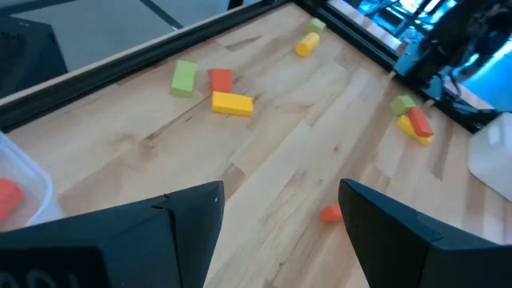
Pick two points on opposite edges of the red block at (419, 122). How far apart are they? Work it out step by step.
Actual span ≈ 6.3 cm
Edge pixels: (413, 108), (426, 136)
Apparent span = sqrt((426 - 413)^2 + (136 - 108)^2) = 31 px
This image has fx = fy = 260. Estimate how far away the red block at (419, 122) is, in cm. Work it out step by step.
Distance from the camera = focal length * actual span / apparent span = 260 * 6.3 / 31 = 52.8 cm
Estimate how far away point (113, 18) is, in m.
1.633
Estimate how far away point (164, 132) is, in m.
0.342
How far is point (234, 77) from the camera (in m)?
0.441
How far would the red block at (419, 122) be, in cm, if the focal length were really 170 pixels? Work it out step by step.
Distance from the camera = focal length * actual span / apparent span = 170 * 6.3 / 31 = 34.5 cm
